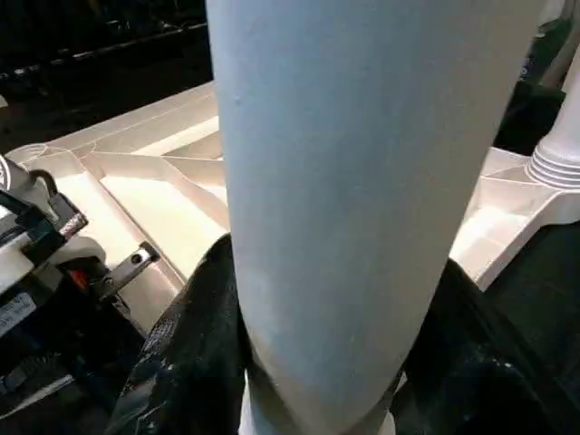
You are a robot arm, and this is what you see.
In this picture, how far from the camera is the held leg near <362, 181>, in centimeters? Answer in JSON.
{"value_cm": 4.6}
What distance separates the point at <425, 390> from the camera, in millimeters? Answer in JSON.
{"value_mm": 71}
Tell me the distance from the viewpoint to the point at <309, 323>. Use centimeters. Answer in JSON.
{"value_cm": 6.2}
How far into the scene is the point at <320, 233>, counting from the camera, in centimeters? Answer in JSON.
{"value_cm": 5.2}
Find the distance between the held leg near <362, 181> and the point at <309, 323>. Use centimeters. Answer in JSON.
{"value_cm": 2.8}
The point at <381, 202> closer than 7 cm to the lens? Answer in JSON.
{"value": true}
